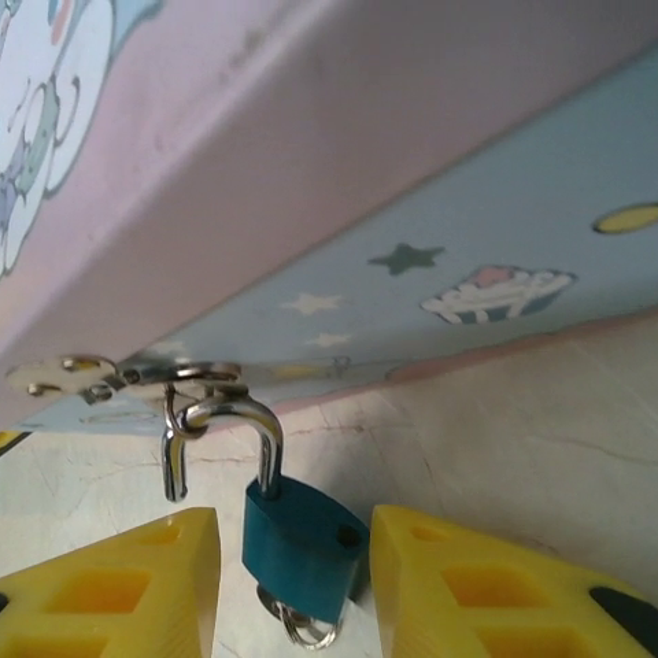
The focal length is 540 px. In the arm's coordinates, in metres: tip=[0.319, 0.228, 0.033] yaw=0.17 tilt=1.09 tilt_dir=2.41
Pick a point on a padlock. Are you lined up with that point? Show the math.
Padlock: pixel (306, 542)
Going straight down, the gripper lands at: (321, 532)
Offset right in the image ≈ -0.002 m
Offset up in the image ≈ -0.002 m
Image right, in the arm's axes = (cos(yaw), sin(yaw)) = (cos(0.17), sin(0.17)) = (0.986, 0.169)
Image up, in the arm's axes = (-sin(yaw), cos(yaw)) = (-0.169, 0.986)
Move = offset right × image right + offset up × image up = -0.002 × (0.986, 0.169) + (-0.002) × (-0.169, 0.986) = (-0.002, -0.002) m
Target = tip + move = (0.319, 0.228) + (-0.002, -0.002) = (0.317, 0.226) m
Distance to move = √((-0.002)² + (-0.002)²) = 0.003 m
Lined up (within 0.02 m)? 0.003 < 0.02, so yes
